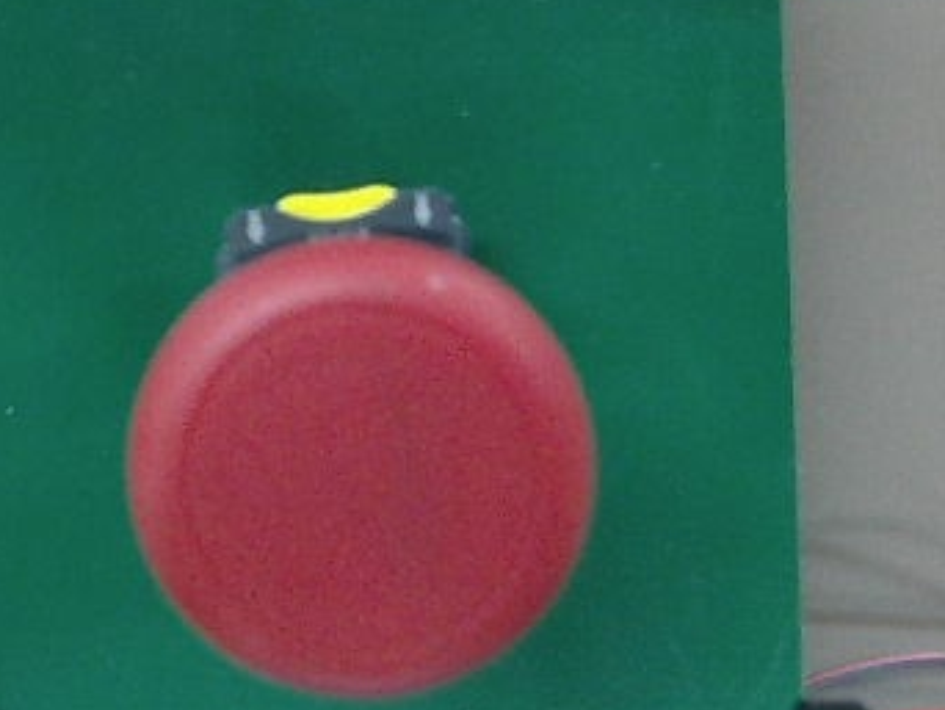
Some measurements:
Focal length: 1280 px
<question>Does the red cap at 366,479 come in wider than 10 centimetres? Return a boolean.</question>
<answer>false</answer>
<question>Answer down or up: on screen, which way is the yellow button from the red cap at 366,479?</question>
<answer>up</answer>
